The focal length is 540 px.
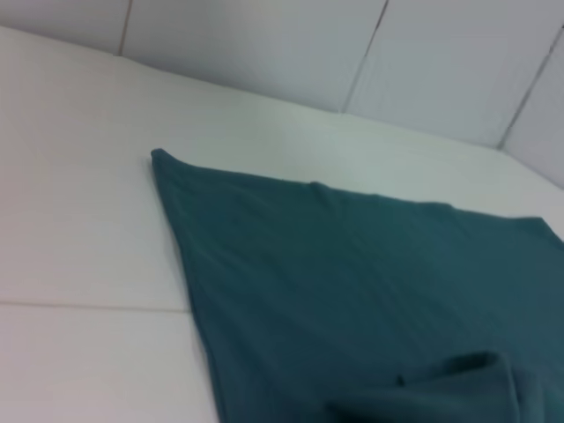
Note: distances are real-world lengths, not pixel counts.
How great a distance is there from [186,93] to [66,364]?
0.54 metres

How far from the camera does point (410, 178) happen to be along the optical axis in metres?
0.75

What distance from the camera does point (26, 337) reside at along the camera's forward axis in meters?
0.28

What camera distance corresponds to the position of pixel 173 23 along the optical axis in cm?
82.3

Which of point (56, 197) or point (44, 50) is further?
point (44, 50)

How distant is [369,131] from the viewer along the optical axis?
0.91m

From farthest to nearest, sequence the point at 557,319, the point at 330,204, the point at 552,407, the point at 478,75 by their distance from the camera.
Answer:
the point at 478,75 > the point at 330,204 > the point at 557,319 > the point at 552,407

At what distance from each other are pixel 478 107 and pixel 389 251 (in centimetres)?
66.9

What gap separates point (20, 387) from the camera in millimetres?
250

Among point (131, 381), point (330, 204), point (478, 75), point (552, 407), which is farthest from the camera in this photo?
point (478, 75)

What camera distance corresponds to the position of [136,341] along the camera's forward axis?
29.9cm

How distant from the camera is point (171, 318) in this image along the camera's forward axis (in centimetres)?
32.6

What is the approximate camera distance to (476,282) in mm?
510

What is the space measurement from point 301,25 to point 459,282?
0.55m

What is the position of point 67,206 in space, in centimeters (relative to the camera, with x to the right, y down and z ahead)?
(-15.4, -0.6, 39.9)

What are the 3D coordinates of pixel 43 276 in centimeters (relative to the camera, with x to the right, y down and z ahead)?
(-13.9, 3.6, 32.3)

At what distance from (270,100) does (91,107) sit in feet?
1.14

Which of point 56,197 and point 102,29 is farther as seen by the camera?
point 102,29

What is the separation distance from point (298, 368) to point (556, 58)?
0.97 meters

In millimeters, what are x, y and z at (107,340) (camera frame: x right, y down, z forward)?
(-91, 68, 293)

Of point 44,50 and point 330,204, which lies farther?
point 44,50

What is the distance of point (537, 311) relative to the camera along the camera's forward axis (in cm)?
49.7

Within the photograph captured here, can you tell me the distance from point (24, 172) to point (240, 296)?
0.20 metres
